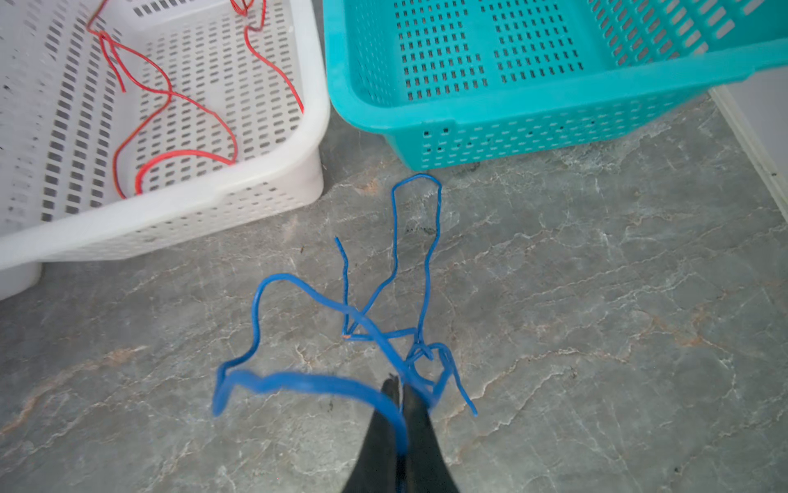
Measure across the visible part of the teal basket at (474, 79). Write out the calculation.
Actual size ≈ 18.5 cm
Opposite edges: (329, 85), (715, 85)
Apparent size = 715 - 329 = 386 px
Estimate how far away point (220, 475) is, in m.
0.190
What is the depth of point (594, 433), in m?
0.177
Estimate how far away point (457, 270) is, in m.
0.216
